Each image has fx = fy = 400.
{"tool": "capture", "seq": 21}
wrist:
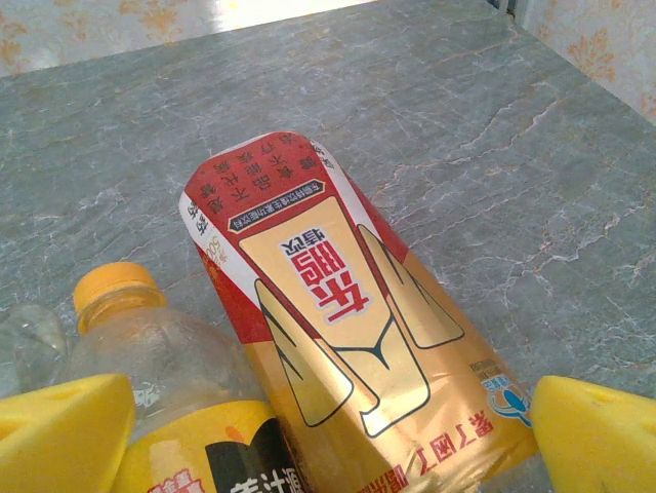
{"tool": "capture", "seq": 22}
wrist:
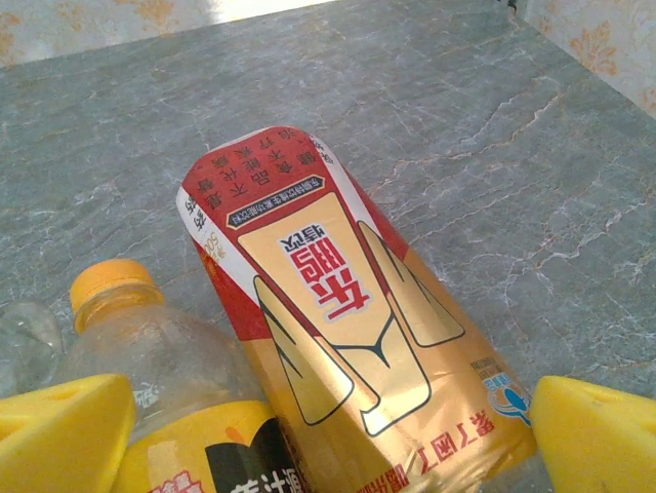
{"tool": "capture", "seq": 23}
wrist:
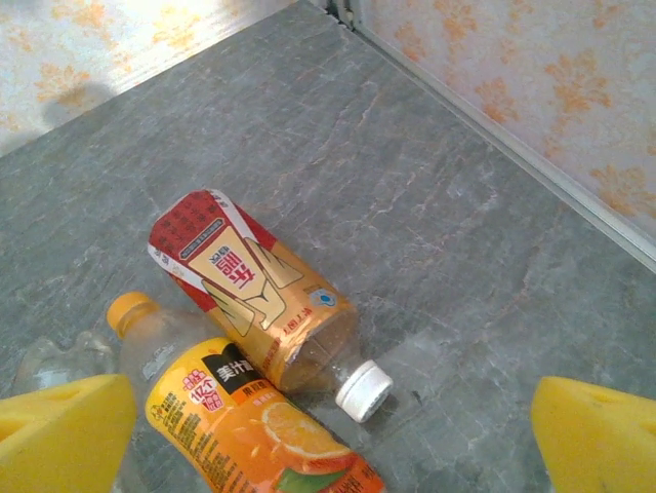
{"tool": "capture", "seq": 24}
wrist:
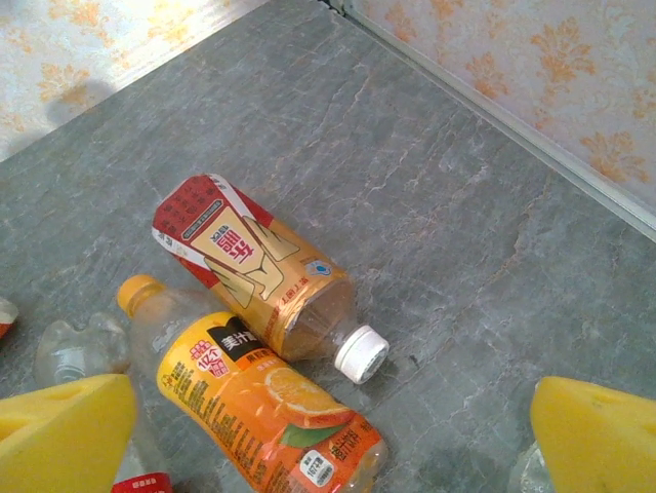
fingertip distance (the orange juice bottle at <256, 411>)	12.4 cm
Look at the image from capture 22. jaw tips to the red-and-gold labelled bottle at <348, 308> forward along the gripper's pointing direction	2.0 cm
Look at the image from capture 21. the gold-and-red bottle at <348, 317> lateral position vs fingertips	0.4 cm to the right
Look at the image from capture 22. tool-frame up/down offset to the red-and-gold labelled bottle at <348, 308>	1.0 cm up
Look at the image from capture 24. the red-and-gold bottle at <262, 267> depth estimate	23.6 cm
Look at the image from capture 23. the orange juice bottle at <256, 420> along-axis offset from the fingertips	7.1 cm
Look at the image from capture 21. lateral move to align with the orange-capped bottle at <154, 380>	5.0 cm to the left
